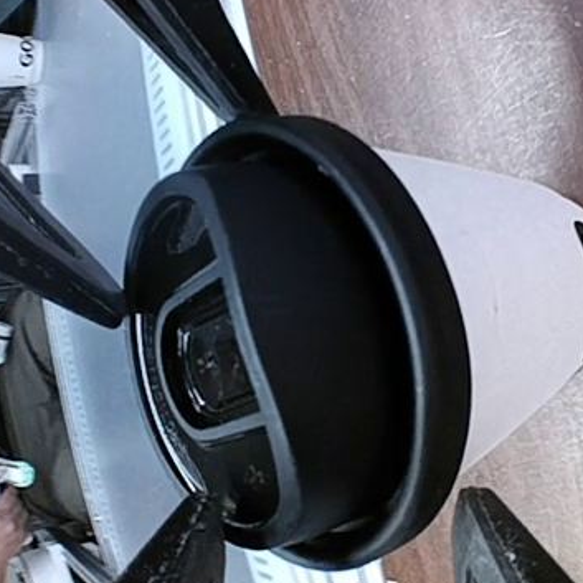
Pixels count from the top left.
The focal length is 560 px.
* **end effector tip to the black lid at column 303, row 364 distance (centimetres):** 4.2
